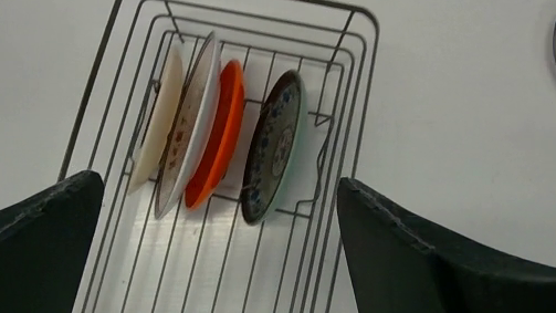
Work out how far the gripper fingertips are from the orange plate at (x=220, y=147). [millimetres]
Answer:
From the end effector fingertips to the orange plate at (x=220, y=147) it is 208 mm.
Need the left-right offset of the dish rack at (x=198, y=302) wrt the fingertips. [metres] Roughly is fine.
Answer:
The off-center distance of the dish rack at (x=198, y=302) from the gripper centerline is 0.03 m to the left.
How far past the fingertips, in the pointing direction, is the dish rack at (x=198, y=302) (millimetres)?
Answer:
Looking down the gripper's axis, the fingertips are behind the dish rack at (x=198, y=302) by 71 mm.
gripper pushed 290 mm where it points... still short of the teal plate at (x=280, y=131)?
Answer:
Nope.
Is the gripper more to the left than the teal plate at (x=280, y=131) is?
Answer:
Yep.
